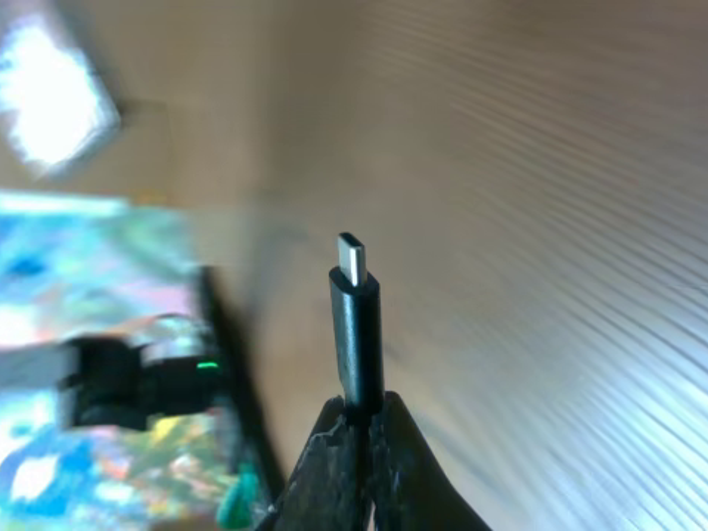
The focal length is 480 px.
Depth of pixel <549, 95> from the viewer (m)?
approximately 0.175 m
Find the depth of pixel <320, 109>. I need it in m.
approximately 0.355 m
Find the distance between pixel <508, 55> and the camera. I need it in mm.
approximately 193 mm
